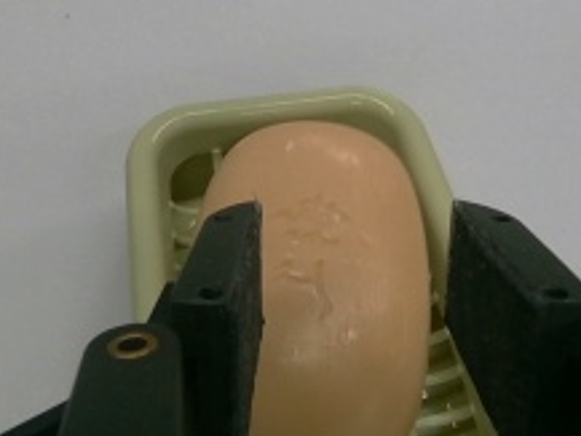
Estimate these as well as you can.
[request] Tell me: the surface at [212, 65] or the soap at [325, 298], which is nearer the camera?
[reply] the soap at [325, 298]
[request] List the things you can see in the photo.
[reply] A soap bar, a soap dish, gripper jaws
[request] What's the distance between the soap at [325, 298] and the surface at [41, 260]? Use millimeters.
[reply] around 107 millimeters
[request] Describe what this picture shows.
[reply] A peach-colored bar of soap sits in a pale green ridged dish on a light surface, with a dark gripper jaw on either side.
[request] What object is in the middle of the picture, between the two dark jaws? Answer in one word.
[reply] Soap
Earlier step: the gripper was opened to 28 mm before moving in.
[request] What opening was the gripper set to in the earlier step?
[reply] 28 mm
